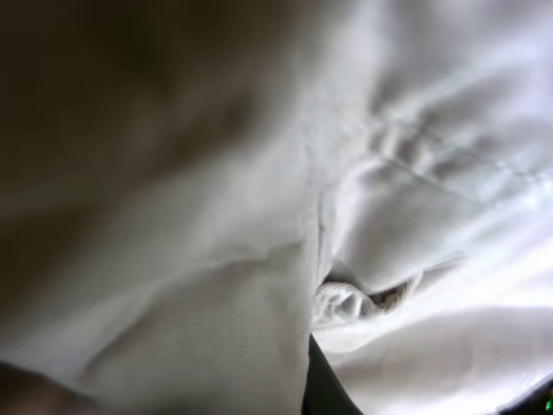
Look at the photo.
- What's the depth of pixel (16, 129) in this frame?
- 7.8 cm
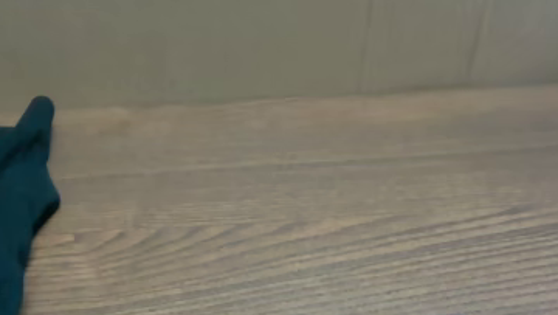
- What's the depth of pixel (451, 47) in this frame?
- 66.2 cm
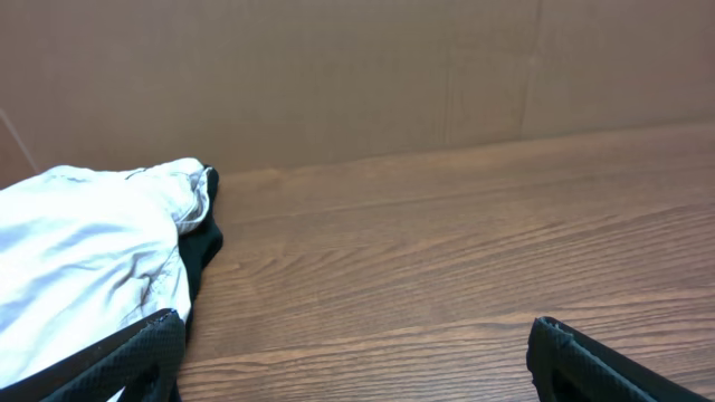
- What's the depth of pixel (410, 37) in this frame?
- 54.5 cm
